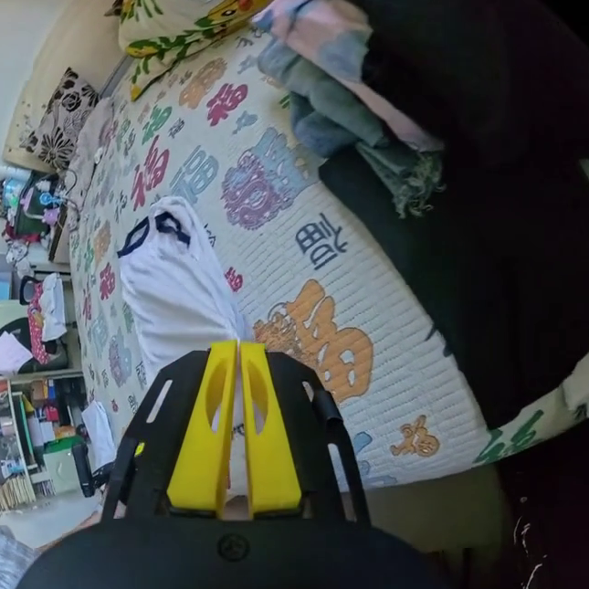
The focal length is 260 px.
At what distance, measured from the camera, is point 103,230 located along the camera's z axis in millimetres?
773

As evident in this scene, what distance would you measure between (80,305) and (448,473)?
1342 mm

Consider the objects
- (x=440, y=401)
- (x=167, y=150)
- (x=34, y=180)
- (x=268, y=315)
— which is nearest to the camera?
(x=440, y=401)

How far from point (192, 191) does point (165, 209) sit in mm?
71

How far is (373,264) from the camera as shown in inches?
11.91

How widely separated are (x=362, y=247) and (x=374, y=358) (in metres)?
0.13

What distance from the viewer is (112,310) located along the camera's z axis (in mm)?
651

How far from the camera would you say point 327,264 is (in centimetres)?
32.9

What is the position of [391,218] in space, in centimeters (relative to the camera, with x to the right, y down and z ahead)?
(10.8, -8.6, 28.0)

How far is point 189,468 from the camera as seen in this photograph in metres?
0.05

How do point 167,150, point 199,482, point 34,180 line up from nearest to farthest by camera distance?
point 199,482, point 167,150, point 34,180

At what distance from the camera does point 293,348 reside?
1.099ft

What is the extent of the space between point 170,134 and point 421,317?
2.308 feet

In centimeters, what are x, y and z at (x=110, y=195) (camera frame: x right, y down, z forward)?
(-64.4, -40.3, 77.4)

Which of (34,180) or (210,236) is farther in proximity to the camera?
(34,180)

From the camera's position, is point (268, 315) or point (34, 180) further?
point (34, 180)

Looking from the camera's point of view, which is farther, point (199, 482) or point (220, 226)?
point (220, 226)

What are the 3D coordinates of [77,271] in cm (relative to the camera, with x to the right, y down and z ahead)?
(-104.7, -17.1, 98.2)

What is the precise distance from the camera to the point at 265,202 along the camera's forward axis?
0.39 meters

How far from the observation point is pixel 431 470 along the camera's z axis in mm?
250

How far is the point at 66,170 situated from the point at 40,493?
2.65 m

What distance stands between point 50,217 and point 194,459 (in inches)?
85.81

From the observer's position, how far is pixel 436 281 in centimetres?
25.7
